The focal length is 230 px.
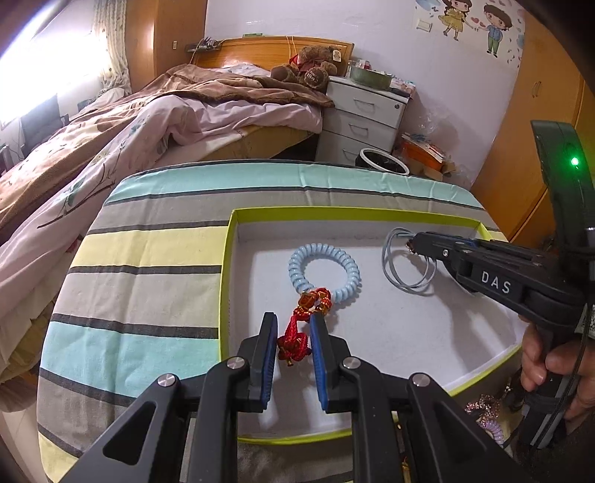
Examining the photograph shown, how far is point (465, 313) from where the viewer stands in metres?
0.162

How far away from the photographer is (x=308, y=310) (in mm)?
136

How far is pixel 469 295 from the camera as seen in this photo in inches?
6.89

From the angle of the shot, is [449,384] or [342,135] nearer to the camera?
[449,384]

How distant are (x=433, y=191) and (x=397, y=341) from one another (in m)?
0.261

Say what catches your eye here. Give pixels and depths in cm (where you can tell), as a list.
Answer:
- red knotted tassel [298, 334]: 12.1 cm
- grey cord necklace [405, 268]
- light blue coil bracelet [324, 271]

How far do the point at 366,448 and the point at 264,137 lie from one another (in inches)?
35.49

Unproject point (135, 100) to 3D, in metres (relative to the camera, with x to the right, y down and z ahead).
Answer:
(-1.027, -1.028, 0.926)

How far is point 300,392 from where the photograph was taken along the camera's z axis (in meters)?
0.117

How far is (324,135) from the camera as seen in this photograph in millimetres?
1083

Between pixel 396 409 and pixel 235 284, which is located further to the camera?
pixel 235 284

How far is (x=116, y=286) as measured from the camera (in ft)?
0.464

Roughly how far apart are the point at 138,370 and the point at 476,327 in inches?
10.55

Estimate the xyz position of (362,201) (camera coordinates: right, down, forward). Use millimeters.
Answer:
(76, -66, 246)

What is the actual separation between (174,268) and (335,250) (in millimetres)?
130

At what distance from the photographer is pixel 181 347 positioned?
12.4 cm

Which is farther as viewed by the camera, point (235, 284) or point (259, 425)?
point (235, 284)

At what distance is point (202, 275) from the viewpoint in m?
0.162
